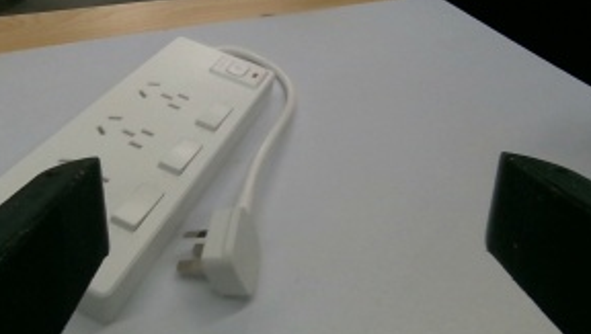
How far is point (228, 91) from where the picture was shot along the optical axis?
0.309 m

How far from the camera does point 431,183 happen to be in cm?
33.2

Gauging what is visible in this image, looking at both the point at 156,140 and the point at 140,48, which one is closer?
the point at 156,140

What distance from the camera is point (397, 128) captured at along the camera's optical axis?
1.220ft

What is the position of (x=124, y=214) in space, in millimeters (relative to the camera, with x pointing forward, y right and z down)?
(213, -85, 23)

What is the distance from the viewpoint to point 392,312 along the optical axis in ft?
0.811

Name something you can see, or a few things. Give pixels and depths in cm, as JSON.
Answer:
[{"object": "plug", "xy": [226, 251], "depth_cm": 20.3}, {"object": "strip", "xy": [142, 150], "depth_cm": 24.9}]

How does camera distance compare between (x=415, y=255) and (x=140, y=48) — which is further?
(x=140, y=48)

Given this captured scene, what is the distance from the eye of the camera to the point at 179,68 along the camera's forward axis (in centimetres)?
31.5

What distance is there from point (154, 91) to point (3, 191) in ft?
0.378

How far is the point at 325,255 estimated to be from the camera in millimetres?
263

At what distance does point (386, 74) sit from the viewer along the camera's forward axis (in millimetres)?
431

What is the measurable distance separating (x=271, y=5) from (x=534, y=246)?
48.9cm

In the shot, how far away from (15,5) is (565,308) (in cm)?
186.1

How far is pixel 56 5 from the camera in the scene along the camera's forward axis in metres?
1.549

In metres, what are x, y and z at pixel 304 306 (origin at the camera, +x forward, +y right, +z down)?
(0.236, 0.004, 0.072)

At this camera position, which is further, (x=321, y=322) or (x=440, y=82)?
(x=440, y=82)
